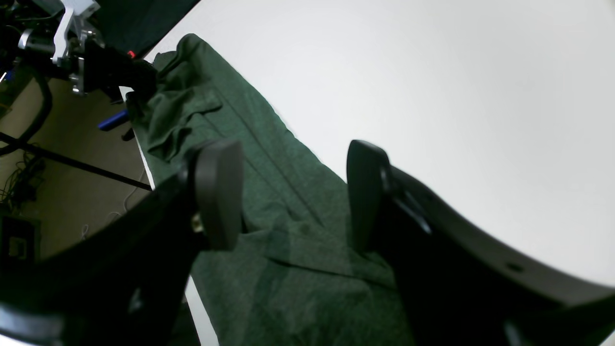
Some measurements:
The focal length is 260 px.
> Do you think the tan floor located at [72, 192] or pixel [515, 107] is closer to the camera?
Pixel [515, 107]
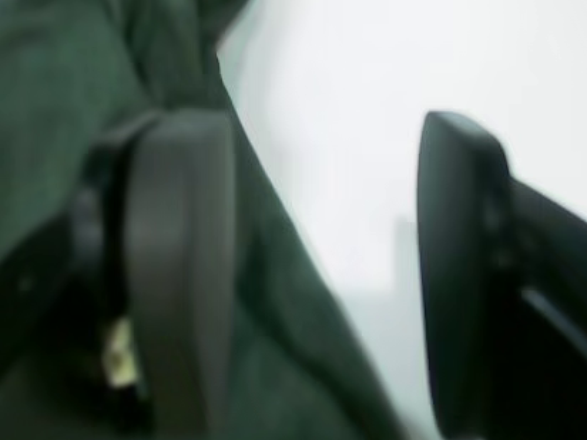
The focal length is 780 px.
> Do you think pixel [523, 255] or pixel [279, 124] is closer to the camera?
Pixel [523, 255]
